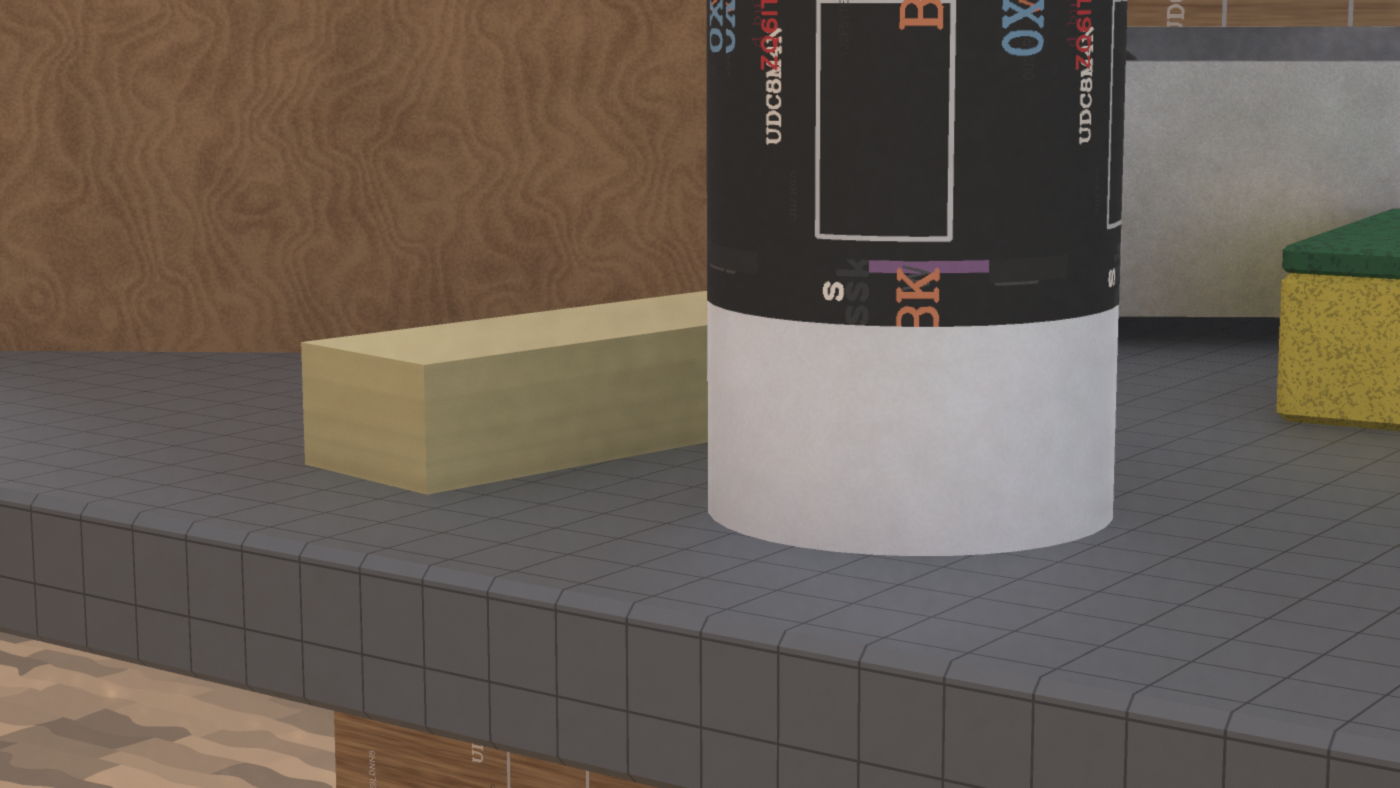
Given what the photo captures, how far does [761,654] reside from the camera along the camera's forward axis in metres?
0.366

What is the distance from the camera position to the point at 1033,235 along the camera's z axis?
1.333 feet

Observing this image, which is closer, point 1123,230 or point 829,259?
point 829,259

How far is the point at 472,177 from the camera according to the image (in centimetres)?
62.8

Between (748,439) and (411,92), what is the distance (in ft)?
0.771

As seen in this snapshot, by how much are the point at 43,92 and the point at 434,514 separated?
0.246 meters

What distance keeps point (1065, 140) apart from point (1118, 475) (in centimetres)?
9.5

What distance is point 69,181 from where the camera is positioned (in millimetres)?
635

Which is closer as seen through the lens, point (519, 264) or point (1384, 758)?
point (1384, 758)

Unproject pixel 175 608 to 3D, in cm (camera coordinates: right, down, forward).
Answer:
(-9.7, 4.0, 44.3)

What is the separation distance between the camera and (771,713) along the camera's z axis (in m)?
0.366

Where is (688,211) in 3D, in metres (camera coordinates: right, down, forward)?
(-0.003, -0.048, 0.626)

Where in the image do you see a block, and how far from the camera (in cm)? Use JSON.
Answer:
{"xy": [508, 393], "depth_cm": 47.3}

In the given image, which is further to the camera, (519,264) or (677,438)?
(519,264)

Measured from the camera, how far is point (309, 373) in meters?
0.486

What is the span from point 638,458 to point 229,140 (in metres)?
0.192

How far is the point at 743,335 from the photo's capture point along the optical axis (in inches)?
16.61

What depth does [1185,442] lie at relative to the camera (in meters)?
0.512
